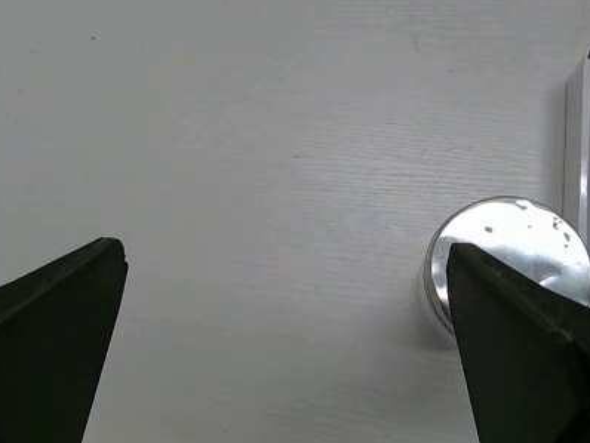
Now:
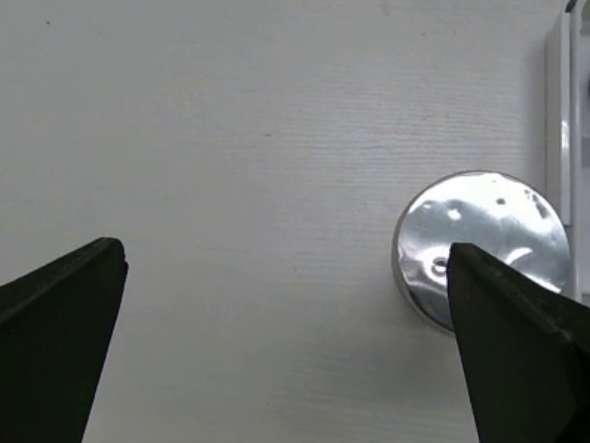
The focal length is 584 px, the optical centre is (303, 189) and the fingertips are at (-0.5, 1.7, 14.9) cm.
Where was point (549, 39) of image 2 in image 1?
[570, 82]
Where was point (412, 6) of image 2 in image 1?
[442, 44]
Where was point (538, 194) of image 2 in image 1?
[565, 222]
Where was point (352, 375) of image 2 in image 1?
[366, 393]
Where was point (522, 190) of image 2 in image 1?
[550, 217]
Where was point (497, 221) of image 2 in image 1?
[525, 245]
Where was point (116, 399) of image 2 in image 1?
[128, 407]
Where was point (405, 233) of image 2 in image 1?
[439, 251]
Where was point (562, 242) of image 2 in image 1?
[586, 267]
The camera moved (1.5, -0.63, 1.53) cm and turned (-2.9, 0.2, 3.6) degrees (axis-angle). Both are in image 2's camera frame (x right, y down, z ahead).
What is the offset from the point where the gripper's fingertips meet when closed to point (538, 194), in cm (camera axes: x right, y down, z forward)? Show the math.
In image 1: (565, 222)
Lens distortion: small
With the camera's turn undone = (565, 222) rotated by (2.9, -0.2, -3.6) degrees = (563, 176)
Disparity in x = 563 - 538 = 25 px
Pixels from centre = 563 - 303 = 260 px
Depth = (focal length × move right - pixels from centre × move ahead) / disparity = (584 × 1.5 - 260 × 1.53) / 25 = (876 - 397.8) / 25 = 478.2 / 25 = 19.1 cm
Right of the camera = (x - centre x) × depth / focal length = (538 - 303) × 19.1 / 584 = 7.7 cm
Down from the camera = (y - centre y) × depth / focal length = (194 - 189) × 19.1 / 584 = 0.2 cm
Offset = (right, down, depth) - fingertips = (7.7, 0.2, 19.1) - (-0.5, 1.7, 14.9) = (8.2, -1.5, 4.2) cm
Would the fingertips close on that exact spot? no
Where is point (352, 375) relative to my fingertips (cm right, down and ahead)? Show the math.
In image 1: (366, 393)
Lens distortion: small
With the camera's turn undone = (366, 393) rotated by (2.9, -0.2, -3.6) degrees = (375, 356)
Disparity in x = 375 - 352 = 23 px
Pixels from centre = 375 - 303 = 72 px
Depth = (focal length × move right - pixels from centre × move ahead) / disparity = (584 × 1.5 - 72 × 1.53) / 23 = (876 - 110.16) / 23 = 765.84 / 23 = 33.3 cm
Right of the camera = (x - centre x) × depth / focal length = (352 - 303) × 33.3 / 584 = 2.8 cm
Down from the camera = (y - centre y) × depth / focal length = (375 - 189) × 33.3 / 584 = 10.6 cm
Offset = (right, down, depth) - fingertips = (2.8, 10.6, 33.3) - (-0.5, 1.7, 14.9) = (3.3, 8.9, 18.4) cm
Would the fingertips close on that exact spot? no
